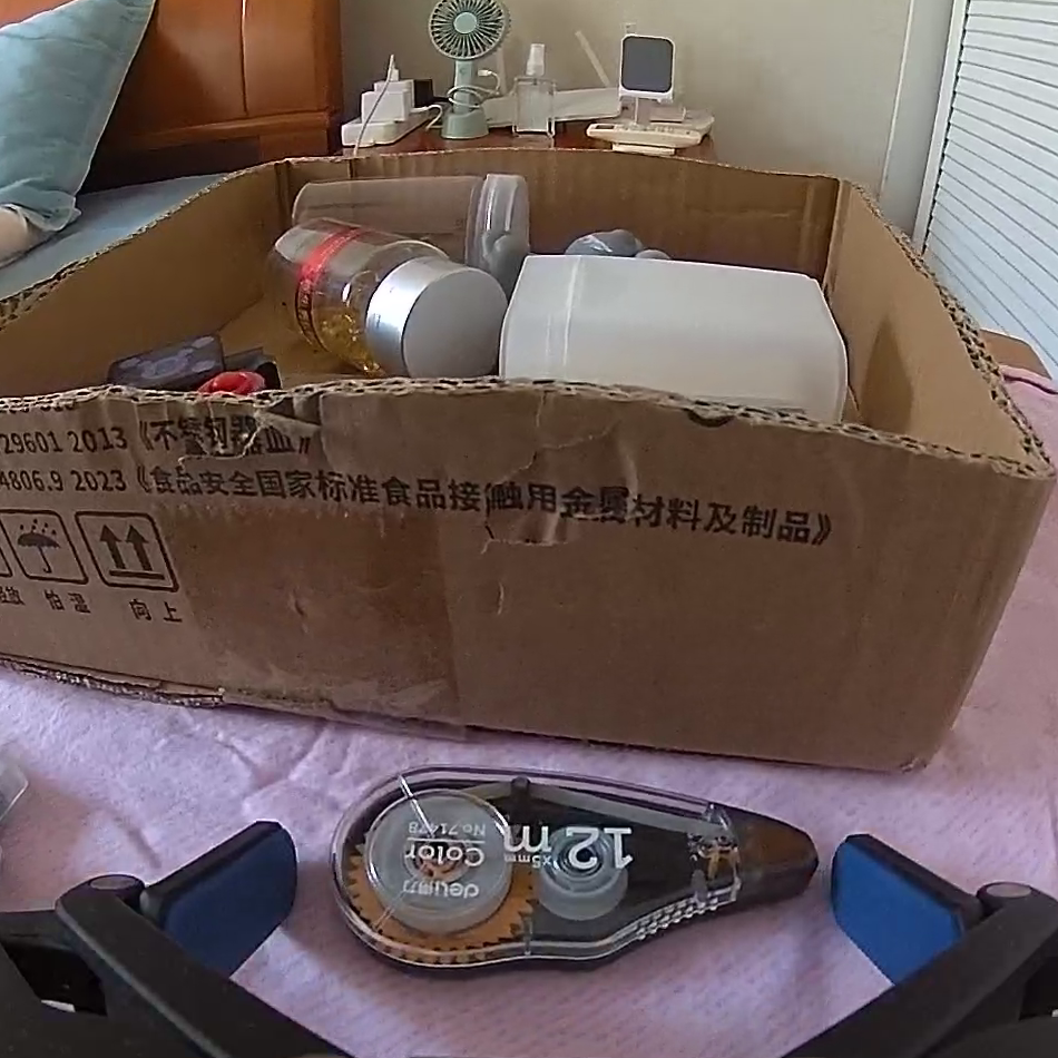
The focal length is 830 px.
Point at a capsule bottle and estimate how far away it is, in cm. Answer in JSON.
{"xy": [384, 305], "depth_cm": 22.1}
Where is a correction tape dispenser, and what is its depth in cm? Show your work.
Location: (562, 873)
Edge pixels: (333, 863), (808, 882)
Span in the image = √((808 − 333)² + (882 − 863)²) = 475 px
Physical span ≈ 8.6 cm
Distance = focal length × physical span / span in the image = 830 × 8.6 / 475 = 15.0 cm
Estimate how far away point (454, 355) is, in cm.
23.1
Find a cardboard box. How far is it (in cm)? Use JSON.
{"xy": [485, 572], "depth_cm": 13.8}
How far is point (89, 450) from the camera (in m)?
0.130
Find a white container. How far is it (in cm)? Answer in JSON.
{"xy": [674, 339], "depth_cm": 18.6}
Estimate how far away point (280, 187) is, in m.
0.313
